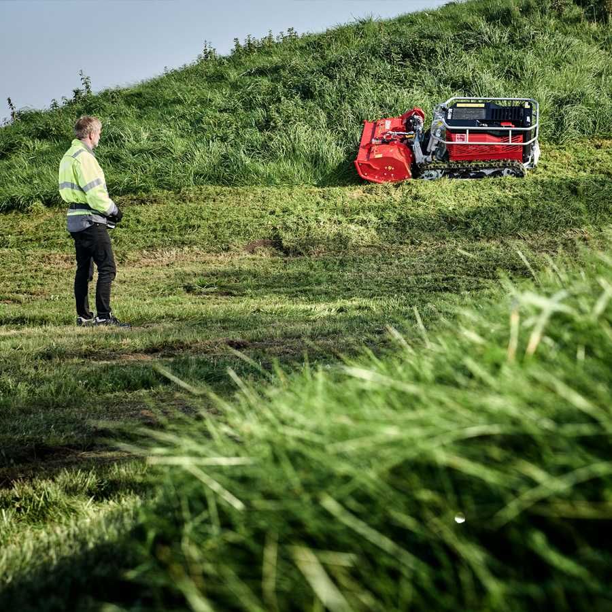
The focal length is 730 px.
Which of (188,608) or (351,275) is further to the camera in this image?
(351,275)

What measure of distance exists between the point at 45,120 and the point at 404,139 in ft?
36.0

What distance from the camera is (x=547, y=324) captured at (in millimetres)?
1964

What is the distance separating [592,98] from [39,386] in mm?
13898

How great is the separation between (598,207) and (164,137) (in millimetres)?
9446

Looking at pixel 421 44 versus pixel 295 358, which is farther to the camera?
pixel 421 44

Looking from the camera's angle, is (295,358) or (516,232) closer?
(295,358)

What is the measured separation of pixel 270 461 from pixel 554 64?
57.0ft

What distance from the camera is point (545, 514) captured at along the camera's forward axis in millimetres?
1477

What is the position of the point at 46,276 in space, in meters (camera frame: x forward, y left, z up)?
(10.40, 3.70, 0.42)

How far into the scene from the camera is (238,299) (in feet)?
28.4

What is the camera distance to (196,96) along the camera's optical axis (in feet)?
60.4

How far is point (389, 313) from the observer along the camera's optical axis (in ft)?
22.8

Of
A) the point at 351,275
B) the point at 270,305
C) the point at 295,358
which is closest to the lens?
the point at 295,358

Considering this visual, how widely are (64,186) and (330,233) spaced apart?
4.78m

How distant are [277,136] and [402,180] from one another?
11.9ft

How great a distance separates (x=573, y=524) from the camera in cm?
149

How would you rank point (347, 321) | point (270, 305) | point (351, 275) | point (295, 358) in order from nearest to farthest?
point (295, 358), point (347, 321), point (270, 305), point (351, 275)

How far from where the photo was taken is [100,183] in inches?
295

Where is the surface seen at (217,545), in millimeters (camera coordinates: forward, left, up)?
(1668, 202, -547)

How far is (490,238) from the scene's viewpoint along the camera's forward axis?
10.6 metres

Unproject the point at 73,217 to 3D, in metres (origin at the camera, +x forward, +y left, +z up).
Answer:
(7.46, 2.38, 0.91)

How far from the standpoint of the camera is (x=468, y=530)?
1.54 m
